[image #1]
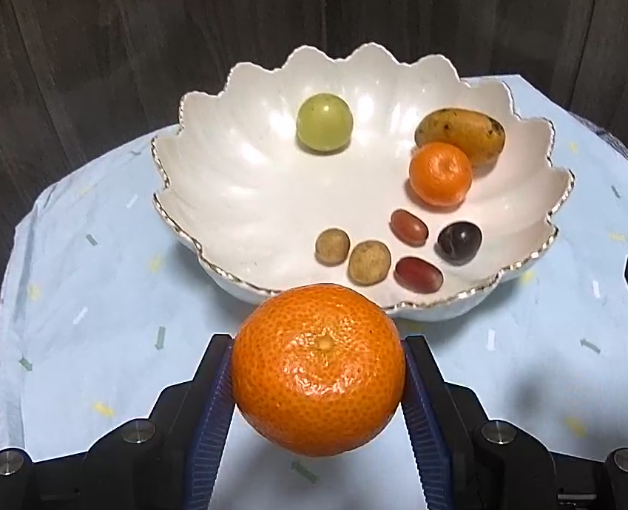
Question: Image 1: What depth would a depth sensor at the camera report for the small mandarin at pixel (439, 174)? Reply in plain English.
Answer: Depth: 304 millimeters.

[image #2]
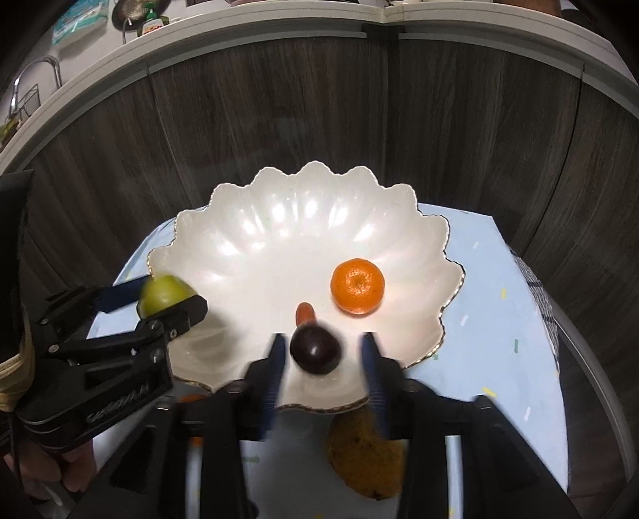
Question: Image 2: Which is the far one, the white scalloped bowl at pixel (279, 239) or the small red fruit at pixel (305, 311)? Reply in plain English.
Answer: the white scalloped bowl

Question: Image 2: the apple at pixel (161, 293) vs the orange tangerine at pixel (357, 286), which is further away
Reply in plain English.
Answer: That's the orange tangerine.

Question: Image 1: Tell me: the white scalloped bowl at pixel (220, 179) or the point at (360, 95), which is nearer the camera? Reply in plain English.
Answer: That's the white scalloped bowl at pixel (220, 179).

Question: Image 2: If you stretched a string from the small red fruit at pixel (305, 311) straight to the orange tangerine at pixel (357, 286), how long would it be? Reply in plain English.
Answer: About 49 millimeters apart.

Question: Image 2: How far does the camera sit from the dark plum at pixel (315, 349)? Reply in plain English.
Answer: About 112 millimeters from the camera.

